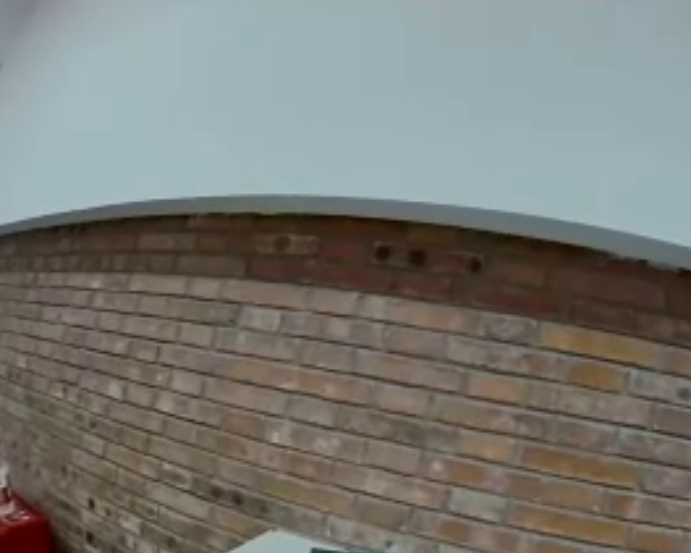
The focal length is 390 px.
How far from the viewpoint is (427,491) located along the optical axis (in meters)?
0.660

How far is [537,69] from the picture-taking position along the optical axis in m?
0.695

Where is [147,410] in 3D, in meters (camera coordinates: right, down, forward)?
(-0.533, 0.314, 0.997)

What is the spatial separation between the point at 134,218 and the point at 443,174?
0.934 metres

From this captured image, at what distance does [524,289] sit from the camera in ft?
2.349

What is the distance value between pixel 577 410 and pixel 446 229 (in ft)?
1.459

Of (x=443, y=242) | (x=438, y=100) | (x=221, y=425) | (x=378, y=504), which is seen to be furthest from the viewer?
(x=221, y=425)

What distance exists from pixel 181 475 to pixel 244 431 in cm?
23.2

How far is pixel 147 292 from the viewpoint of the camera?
110.3 cm

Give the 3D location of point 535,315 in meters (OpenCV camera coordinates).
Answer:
(0.352, 0.059, 0.692)

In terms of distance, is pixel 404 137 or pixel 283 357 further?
pixel 283 357

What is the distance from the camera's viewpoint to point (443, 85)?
755 mm

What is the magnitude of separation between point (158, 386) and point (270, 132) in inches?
25.98

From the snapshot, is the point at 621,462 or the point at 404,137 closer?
the point at 621,462

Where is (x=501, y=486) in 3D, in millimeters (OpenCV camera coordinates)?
(279, 376, 611)

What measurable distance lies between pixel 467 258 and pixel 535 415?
0.338 metres

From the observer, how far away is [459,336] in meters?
0.735

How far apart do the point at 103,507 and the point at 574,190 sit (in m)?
1.407

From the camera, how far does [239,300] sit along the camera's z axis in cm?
96.3

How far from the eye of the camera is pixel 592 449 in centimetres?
56.8

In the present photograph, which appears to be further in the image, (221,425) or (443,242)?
(221,425)

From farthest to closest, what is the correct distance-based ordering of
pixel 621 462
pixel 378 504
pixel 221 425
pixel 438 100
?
pixel 221 425 > pixel 438 100 > pixel 378 504 > pixel 621 462

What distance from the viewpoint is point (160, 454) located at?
3.095 ft
